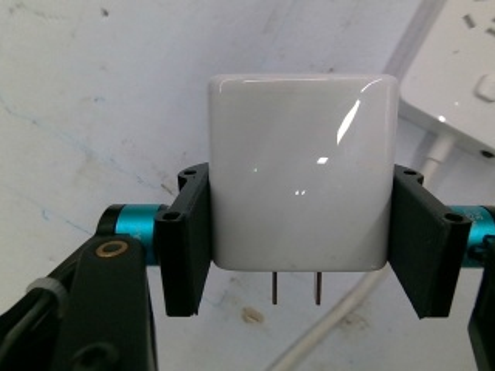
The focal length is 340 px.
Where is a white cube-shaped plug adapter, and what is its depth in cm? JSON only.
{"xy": [299, 169], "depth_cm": 8.8}
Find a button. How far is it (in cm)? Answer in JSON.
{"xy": [489, 87], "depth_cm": 17.9}
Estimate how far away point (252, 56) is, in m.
0.22
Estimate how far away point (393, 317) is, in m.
0.22
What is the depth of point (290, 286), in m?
0.23
